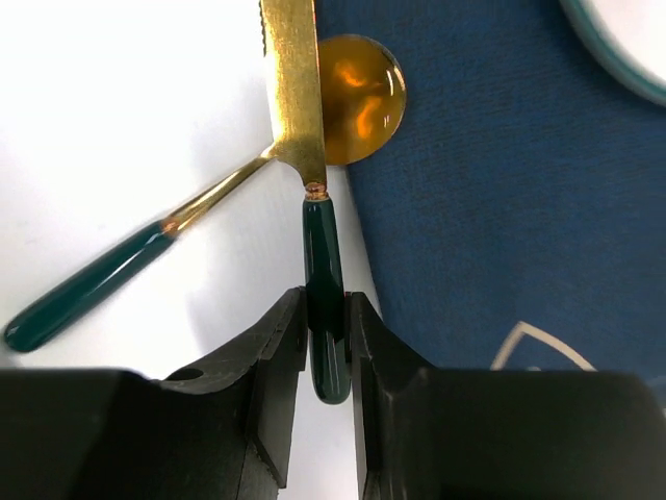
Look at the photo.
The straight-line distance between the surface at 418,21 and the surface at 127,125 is 10.9cm.
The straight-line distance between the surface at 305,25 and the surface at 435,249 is 9.9cm.
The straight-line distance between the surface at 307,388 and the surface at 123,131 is 13.4cm.
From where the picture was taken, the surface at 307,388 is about 19.3cm away.
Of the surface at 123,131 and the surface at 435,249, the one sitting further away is the surface at 435,249.
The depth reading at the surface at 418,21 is 13.9cm.
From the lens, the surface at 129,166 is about 15.0cm away.
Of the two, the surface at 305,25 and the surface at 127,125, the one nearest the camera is the surface at 305,25.
